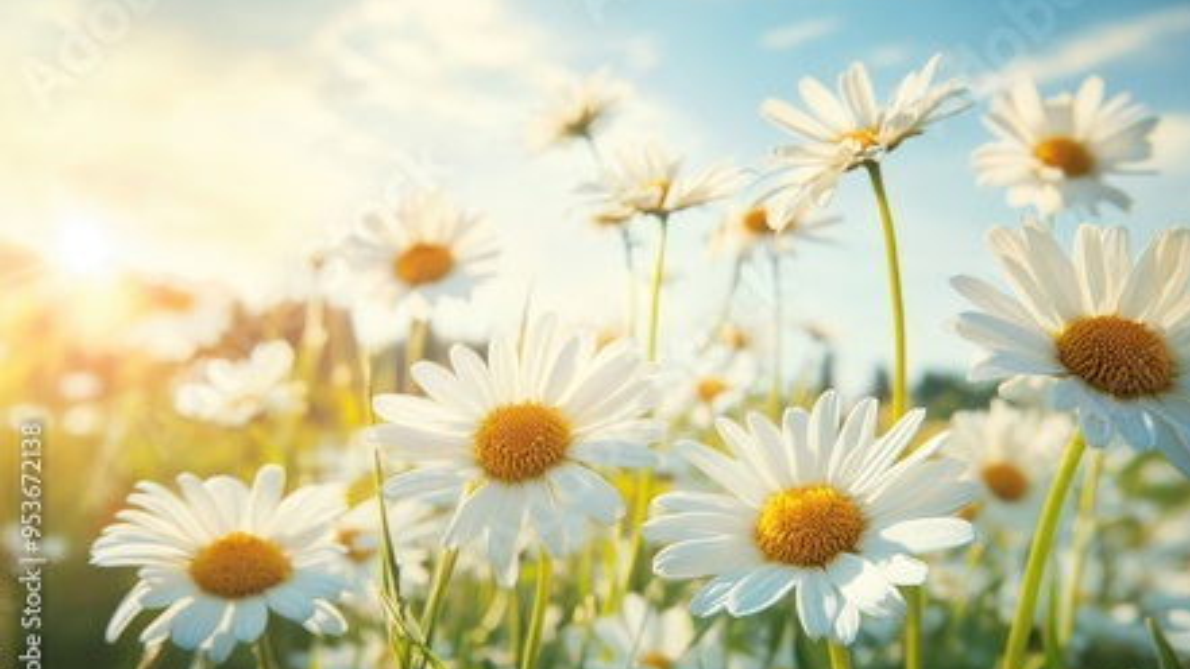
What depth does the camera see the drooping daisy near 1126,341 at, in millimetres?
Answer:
264
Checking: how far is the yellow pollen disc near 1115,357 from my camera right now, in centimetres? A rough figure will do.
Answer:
26
